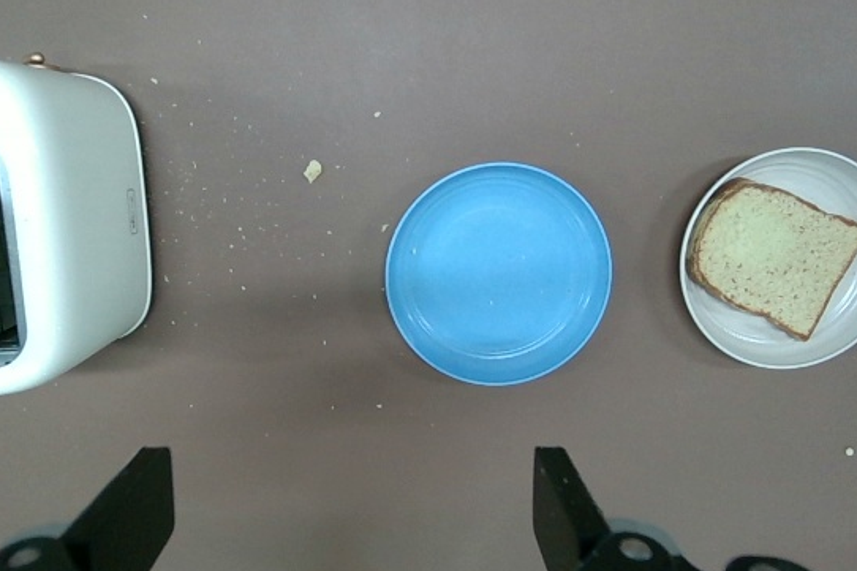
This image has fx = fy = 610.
For alignment with the blue plate at (500, 269), the direction of travel is right.
Moving straight along its axis, the tool tip reaches the level of the toaster at (29, 146) after 22.6cm.
With the gripper as reference, the toaster at (29, 146) sits to the left.
In this camera frame, the fingers aim at the toaster at (29, 146) once they move up.
Along the gripper's pointing direction, the blue plate at (500, 269) lies ahead of the fingertips by 38.8cm.
